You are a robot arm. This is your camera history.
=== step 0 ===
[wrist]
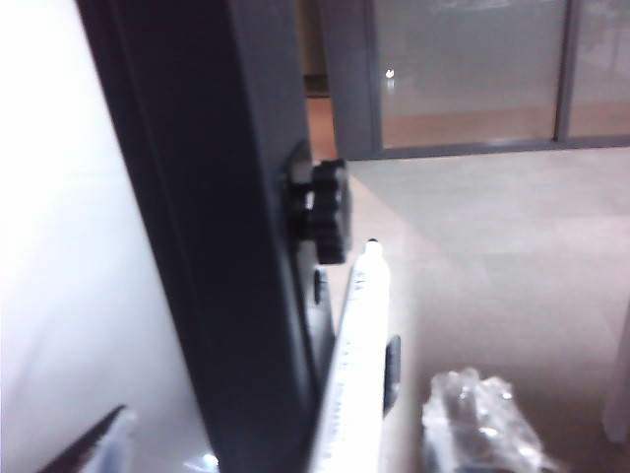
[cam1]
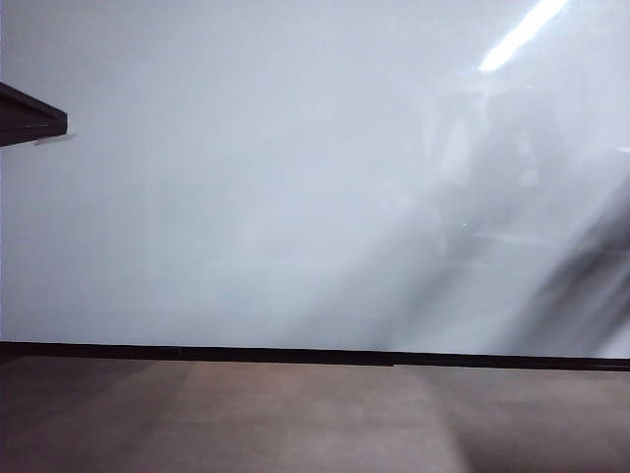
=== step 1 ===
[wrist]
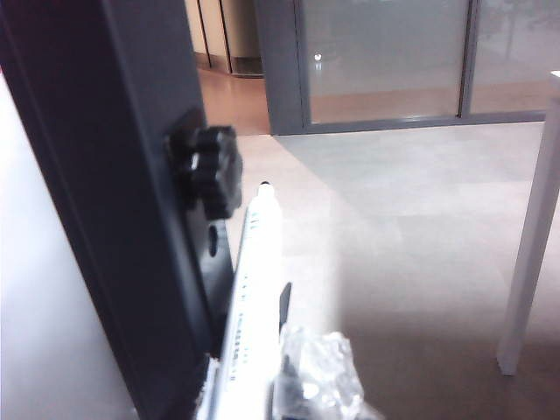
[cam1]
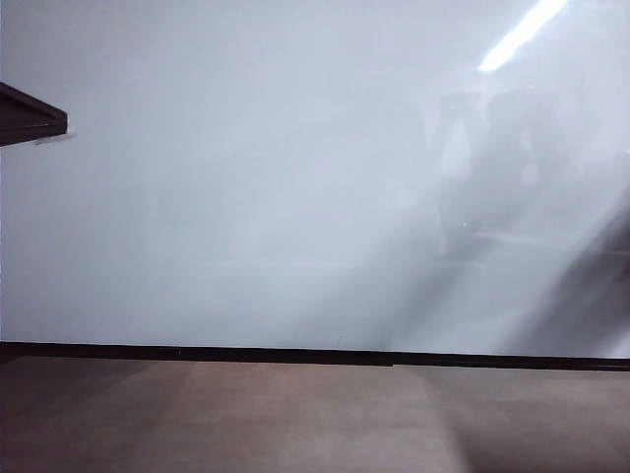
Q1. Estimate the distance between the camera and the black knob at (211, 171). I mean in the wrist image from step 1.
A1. Approx. 0.09 m.

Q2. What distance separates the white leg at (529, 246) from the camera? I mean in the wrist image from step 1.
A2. Approx. 0.95 m.

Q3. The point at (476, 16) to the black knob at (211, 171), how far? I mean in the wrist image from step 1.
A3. Approx. 2.93 m.

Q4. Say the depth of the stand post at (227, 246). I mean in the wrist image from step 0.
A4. Approx. 0.09 m.

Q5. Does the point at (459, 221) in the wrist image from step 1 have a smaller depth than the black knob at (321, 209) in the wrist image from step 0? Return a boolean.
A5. False

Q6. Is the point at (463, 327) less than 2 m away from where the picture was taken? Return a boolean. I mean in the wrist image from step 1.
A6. True

